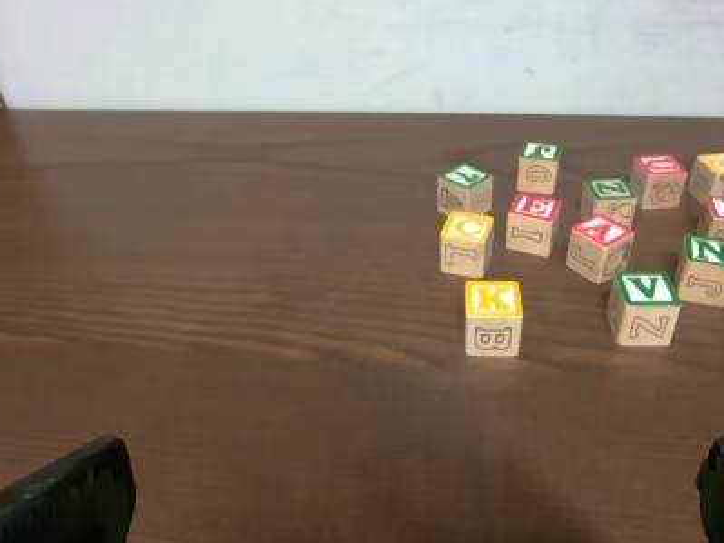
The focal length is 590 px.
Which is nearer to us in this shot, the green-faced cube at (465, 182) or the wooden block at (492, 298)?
The wooden block

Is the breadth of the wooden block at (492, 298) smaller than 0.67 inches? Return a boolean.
False

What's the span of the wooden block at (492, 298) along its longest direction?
Around 4.1 centimetres

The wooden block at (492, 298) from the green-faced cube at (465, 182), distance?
Around 12.9 centimetres

